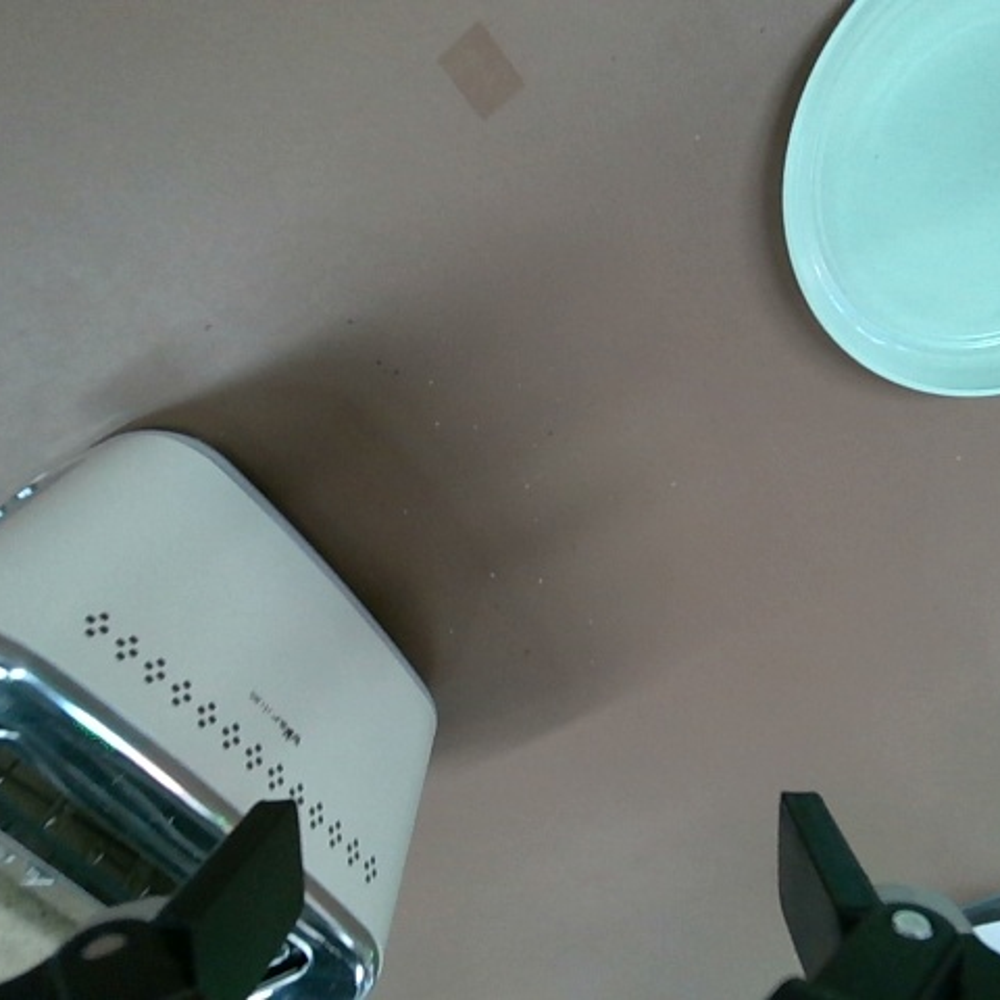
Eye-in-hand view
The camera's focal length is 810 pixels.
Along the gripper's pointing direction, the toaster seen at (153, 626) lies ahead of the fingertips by 14.8 centimetres.
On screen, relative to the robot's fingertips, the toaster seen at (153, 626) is higher.
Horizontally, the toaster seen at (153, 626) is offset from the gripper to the left.
